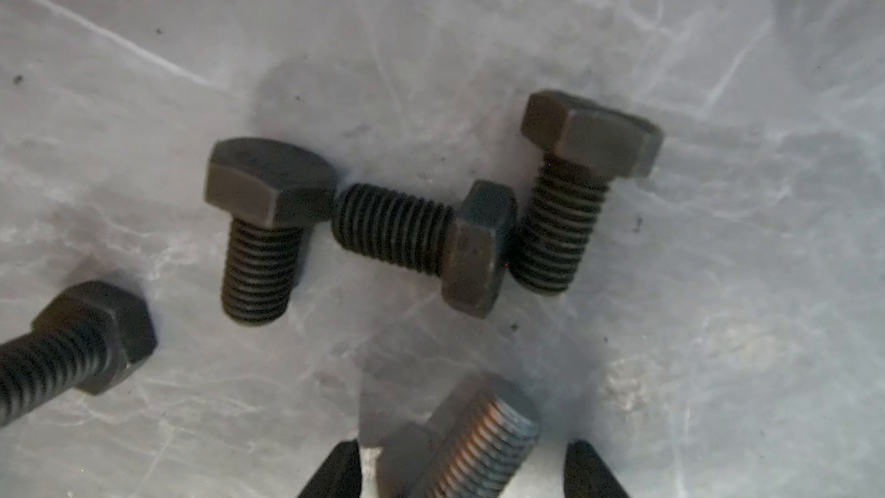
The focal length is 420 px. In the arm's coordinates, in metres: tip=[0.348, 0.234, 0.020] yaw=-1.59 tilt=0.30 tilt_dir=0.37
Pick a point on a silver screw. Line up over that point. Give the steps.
Silver screw: pixel (461, 489)
Going straight down, the gripper lands at: (458, 464)
Offset right in the picture ≈ 0.001 m
Offset up in the picture ≈ 0.001 m
Picture right, in the arm's axes = (cos(yaw), sin(yaw)) = (cos(-1.59), sin(-1.59)) = (-0.019, -1.000)
Picture up, in the arm's axes = (-sin(yaw), cos(yaw)) = (1.000, -0.019)
Move = offset right × picture right + offset up × picture up = 0.001 × (-0.019, -1.000) + 0.001 × (1.000, -0.019) = (0.001, -0.001) m
New position = tip + move = (0.348, 0.234) + (0.001, -0.001) = (0.349, 0.233) m
Distance to move = √(0.001² + (-0.001)²) = 0.001 m
Already lined up (within 0.02 m)? 0.001 < 0.02, so yes
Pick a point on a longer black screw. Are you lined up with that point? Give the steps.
Longer black screw: pixel (36, 361)
Going straight down, the gripper lands at: (458, 464)
Offset right in the picture ≈ -0.081 m
Offset up in the picture ≈ 0.028 m
Picture right, in the arm's axes = (cos(yaw), sin(yaw)) = (cos(-1.59), sin(-1.59)) = (-0.019, -1.000)
Picture up, in the arm's axes = (-sin(yaw), cos(yaw)) = (1.000, -0.019)
Move = offset right × picture right + offset up × picture up = -0.081 × (-0.019, -1.000) + 0.028 × (1.000, -0.019) = (0.030, 0.080) m
New position = tip + move = (0.348, 0.234) + (0.030, 0.080) = (0.378, 0.314) m
Distance to move = √(0.030² + 0.080²) = 0.085 m
Lined up (within 0.02 m)? 0.085 ≥ 0.02, so no
